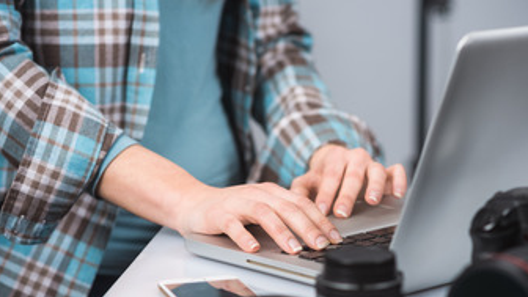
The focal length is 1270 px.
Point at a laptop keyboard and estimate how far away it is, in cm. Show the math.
Position in the image: (354, 241)
Opposite edges: (299, 256), (393, 233)
Apparent size = √((393 − 299)² + (256 − 233)²) = 97 px
True size ≈ 8.7 cm
Distance = focal length × true size ÷ apparent size = 1270 × 8.7 ÷ 97 = 113.9 cm
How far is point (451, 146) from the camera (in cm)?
92.3
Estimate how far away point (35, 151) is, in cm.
122.1
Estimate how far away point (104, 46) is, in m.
1.373
